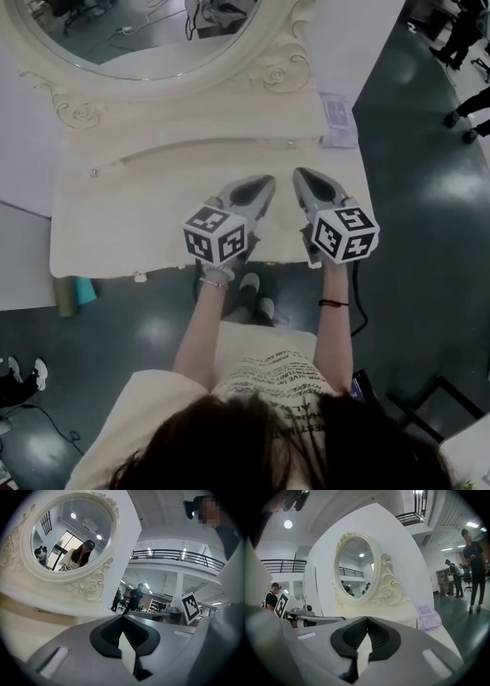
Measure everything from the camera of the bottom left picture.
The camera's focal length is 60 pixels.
Depth of the surface at 108,564 from the viewer? [meters] Answer in a sentence.
The surface at 108,564 has a depth from the camera of 0.36 meters.
Work out how far the surface at 70,577 is from the camera's viewpoint. [meters] Answer in a sentence.
Seen from the camera, the surface at 70,577 lies at a depth of 0.21 meters.
Estimate the distance between the camera and the surface at 154,555. [meters] Answer in a sentence.
The surface at 154,555 appears at a camera distance of 2.57 meters.
Need to know the nearer one: the surface at 145,601 or the surface at 78,567. Answer in a sentence.
The surface at 145,601 and the surface at 78,567 differ in depth, and the closer of them is the surface at 78,567.
